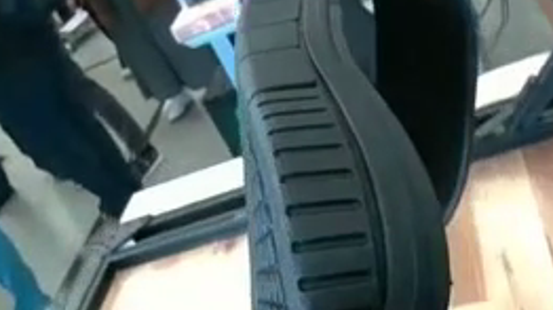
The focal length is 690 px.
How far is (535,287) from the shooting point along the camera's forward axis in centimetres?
52.8

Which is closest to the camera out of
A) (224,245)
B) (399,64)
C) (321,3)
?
(321,3)

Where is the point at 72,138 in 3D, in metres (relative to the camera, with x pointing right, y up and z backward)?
(-0.851, 0.063, -2.946)

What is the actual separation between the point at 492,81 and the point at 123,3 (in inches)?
117.01

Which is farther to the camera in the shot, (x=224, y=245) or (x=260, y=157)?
(x=224, y=245)

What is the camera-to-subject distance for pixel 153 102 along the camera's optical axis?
386.7cm

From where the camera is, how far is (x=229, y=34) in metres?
1.829

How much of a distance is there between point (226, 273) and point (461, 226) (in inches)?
10.40

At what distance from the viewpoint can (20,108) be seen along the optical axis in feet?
9.205

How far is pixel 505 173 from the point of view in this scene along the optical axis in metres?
0.674

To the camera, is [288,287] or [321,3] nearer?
[288,287]

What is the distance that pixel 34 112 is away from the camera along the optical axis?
283.3 centimetres

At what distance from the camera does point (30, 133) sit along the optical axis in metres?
2.888

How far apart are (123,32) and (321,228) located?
3.657m

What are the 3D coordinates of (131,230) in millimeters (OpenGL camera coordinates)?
(-187, -101, -896)

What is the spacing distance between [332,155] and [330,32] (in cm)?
2.9

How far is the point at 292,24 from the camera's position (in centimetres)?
13.6

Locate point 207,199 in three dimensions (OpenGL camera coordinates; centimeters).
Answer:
(-8.6, -5.8, -88.0)

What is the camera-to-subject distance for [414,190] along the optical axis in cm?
11.1

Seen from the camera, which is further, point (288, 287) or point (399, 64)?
point (399, 64)

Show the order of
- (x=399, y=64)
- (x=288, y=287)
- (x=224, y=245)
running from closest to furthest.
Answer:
(x=288, y=287) → (x=399, y=64) → (x=224, y=245)

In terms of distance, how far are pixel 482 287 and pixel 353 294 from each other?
488 mm

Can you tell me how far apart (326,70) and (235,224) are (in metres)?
0.688
